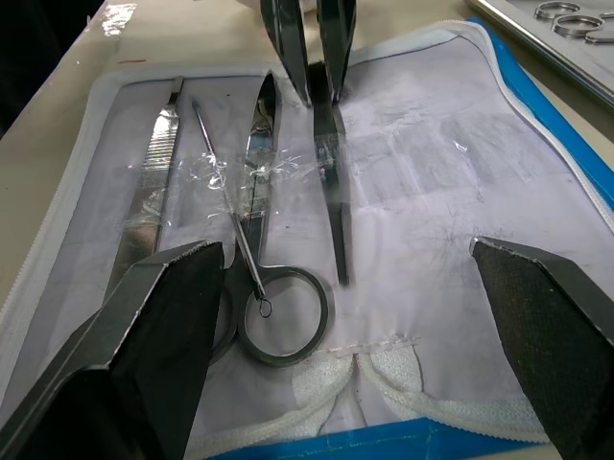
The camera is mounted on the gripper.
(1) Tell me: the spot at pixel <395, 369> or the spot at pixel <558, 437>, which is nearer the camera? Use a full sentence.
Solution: Out of the spot at pixel <395, 369> and the spot at pixel <558, 437>, closest to the camera is the spot at pixel <558, 437>.
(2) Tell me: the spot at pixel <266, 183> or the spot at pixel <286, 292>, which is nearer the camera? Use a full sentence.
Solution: Out of the spot at pixel <266, 183> and the spot at pixel <286, 292>, closest to the camera is the spot at pixel <286, 292>.
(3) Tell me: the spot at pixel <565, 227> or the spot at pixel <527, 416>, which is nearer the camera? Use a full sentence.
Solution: Out of the spot at pixel <565, 227> and the spot at pixel <527, 416>, closest to the camera is the spot at pixel <527, 416>.
